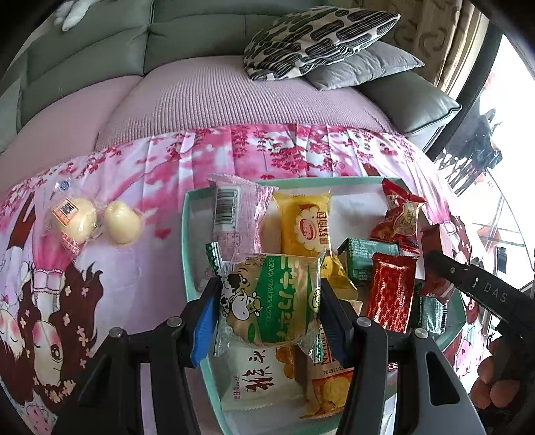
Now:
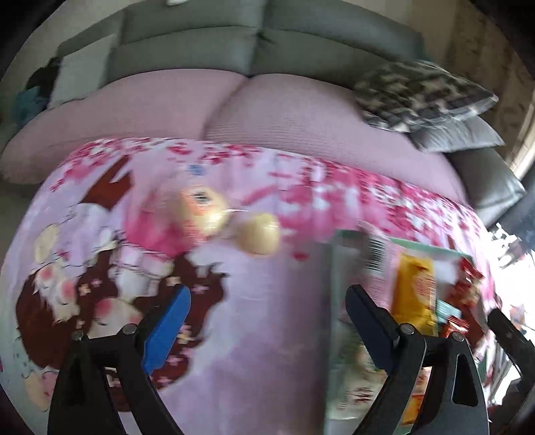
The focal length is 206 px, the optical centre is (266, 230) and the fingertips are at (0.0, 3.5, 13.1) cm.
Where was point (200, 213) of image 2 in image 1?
[67, 222]
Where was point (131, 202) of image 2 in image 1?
[35, 233]
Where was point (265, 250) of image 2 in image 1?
[125, 238]
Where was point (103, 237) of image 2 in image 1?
[23, 272]
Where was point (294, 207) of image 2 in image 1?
[157, 186]
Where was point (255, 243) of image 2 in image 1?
[115, 234]
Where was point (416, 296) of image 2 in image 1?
[302, 241]
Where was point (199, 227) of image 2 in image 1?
[70, 235]
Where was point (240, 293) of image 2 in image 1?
[114, 285]
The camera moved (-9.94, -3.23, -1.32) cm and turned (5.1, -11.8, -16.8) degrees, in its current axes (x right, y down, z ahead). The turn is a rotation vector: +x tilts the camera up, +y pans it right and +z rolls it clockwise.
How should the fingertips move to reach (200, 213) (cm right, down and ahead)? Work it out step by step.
Match in image 1: (67, 222)
Lens distortion: too large to triangulate
Estimated depth ~ 18.7 cm
Right of the camera ~ -6.3 cm
Down from the camera ~ -1.6 cm
From the fingertips = (right, down, depth) - fingertips = (-6.3, -1.6, 18.7) - (0.0, 3.5, 13.1) = (-6.3, -5.1, 5.6) cm
Is that point where the fingertips would close? no
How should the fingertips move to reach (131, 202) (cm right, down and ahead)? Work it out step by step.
Match in image 1: (35, 233)
Lens distortion: too large to triangulate
Estimated depth ~ 21.7 cm
Right of the camera ~ -17.0 cm
Down from the camera ~ -3.4 cm
From the fingertips = (right, down, depth) - fingertips = (-17.0, -3.4, 21.7) - (0.0, 3.5, 13.1) = (-17.0, -6.9, 8.6) cm
Is that point where the fingertips would close? no
